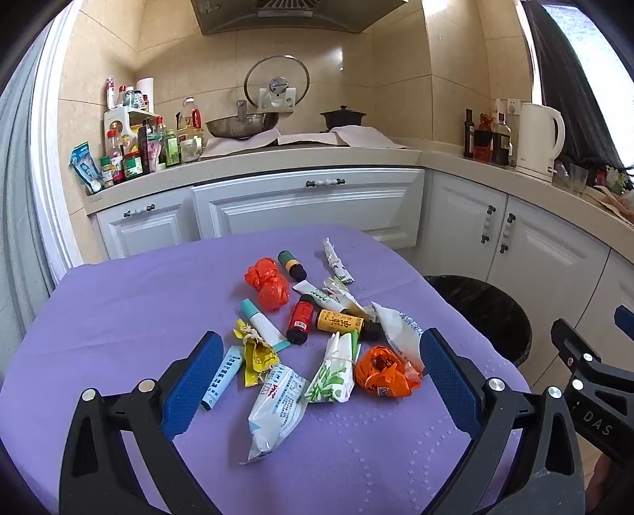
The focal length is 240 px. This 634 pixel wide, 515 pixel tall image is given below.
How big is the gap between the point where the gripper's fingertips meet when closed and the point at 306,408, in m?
0.11

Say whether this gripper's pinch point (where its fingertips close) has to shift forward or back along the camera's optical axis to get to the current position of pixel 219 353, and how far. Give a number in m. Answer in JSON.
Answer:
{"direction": "back", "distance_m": 0.027}

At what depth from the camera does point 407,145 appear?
1.02 metres

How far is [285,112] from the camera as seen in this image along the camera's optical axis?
107.0 centimetres

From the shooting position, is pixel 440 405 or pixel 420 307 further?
pixel 420 307

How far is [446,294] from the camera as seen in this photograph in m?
0.51

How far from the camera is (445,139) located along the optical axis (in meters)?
0.86

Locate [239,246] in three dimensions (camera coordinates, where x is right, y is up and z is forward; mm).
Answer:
(-163, 40, 475)

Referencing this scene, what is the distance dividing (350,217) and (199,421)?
28.47 inches

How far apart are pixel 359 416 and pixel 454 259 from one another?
0.76m

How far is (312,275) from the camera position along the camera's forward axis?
1.246 feet

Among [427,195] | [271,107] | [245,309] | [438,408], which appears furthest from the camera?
[271,107]

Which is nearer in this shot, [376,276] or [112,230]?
[376,276]

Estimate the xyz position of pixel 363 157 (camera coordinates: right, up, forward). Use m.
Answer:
(0.140, 0.355, 0.733)

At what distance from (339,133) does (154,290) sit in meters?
0.76

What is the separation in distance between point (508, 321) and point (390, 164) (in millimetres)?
622

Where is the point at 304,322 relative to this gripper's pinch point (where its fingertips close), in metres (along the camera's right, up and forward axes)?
(-0.017, -0.026, 0.127)

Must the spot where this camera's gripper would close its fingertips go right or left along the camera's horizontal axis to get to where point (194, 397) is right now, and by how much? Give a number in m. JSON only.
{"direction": "left", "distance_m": 0.048}

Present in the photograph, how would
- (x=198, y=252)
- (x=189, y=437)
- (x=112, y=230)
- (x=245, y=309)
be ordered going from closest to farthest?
(x=189, y=437) < (x=245, y=309) < (x=198, y=252) < (x=112, y=230)

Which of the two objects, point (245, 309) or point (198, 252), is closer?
point (245, 309)

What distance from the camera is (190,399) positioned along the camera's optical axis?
0.07 m

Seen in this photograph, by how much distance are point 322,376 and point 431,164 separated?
0.82 m

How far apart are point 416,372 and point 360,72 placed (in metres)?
1.47

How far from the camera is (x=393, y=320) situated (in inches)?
9.65

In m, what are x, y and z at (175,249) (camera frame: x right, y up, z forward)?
(-0.321, 0.037, 0.471)

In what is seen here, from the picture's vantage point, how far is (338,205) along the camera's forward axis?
759mm

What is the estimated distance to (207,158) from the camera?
645mm
